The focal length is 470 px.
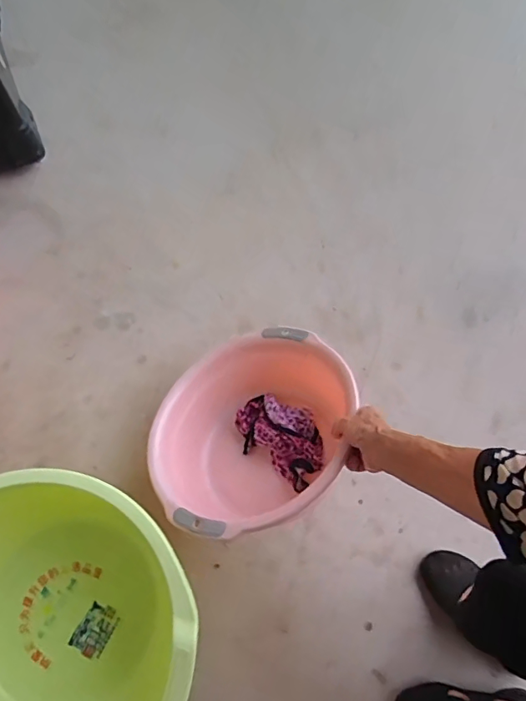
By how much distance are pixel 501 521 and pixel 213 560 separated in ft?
1.672

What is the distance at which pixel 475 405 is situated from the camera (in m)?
0.897

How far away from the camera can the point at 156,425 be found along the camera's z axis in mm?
720

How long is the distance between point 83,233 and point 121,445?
16.69 inches

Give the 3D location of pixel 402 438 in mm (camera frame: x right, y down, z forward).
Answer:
(153, 97, 516)

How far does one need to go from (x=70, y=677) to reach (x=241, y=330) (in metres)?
0.629

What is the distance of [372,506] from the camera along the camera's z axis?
0.809 m

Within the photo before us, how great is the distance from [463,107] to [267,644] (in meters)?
1.048

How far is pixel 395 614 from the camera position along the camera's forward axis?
29.84 inches

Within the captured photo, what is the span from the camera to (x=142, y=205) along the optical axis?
91.6 cm

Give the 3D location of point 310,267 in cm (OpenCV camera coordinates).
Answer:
(9.5, -16.7, 94.7)

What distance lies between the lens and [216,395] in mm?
795

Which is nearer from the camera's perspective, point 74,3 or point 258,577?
point 258,577

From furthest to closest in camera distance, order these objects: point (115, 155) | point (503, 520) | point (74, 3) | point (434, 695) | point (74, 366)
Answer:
point (74, 3), point (115, 155), point (74, 366), point (434, 695), point (503, 520)

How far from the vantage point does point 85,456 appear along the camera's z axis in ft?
2.636

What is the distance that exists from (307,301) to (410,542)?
0.467 m

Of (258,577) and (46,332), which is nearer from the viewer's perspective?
(258,577)

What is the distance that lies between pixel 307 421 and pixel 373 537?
9.39 inches

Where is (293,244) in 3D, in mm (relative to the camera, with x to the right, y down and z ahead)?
(61, -210, 935)

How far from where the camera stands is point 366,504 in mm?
808

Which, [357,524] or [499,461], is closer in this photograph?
[499,461]

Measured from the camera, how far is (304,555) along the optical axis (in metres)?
0.786

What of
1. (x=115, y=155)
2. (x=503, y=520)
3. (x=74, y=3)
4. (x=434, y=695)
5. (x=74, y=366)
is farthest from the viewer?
(x=74, y=3)
